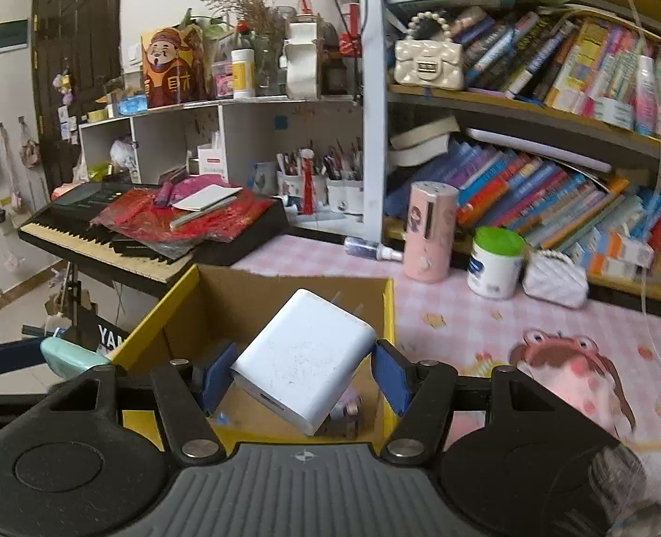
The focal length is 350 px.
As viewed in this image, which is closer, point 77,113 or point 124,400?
point 124,400

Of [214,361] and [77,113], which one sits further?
[77,113]

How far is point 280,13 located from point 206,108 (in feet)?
1.550

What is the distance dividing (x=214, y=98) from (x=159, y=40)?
23.5 centimetres

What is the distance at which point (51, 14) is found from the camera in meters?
1.129

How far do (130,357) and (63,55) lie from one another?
80.61 inches

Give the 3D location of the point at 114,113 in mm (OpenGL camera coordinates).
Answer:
(-756, 553, -975)

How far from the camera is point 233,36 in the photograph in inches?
32.49

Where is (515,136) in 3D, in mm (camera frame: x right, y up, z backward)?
(376, 260, -595)

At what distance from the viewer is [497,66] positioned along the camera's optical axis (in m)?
0.506

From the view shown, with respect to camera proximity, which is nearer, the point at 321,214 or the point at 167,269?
the point at 167,269

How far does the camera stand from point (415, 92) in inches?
21.60

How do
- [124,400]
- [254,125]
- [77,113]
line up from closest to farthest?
[124,400] < [254,125] < [77,113]

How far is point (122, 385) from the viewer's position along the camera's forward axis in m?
0.077

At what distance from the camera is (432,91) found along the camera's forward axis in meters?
0.537

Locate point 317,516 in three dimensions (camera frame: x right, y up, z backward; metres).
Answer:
(-0.001, -0.037, -0.043)

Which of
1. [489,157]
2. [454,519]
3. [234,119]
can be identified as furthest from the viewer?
[234,119]

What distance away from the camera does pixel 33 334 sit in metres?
1.063

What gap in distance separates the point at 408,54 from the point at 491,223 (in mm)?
366

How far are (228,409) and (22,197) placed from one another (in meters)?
2.393

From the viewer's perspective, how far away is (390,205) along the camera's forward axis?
0.735 m

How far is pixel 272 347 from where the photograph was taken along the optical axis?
0.412 ft

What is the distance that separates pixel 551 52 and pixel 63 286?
175.5cm
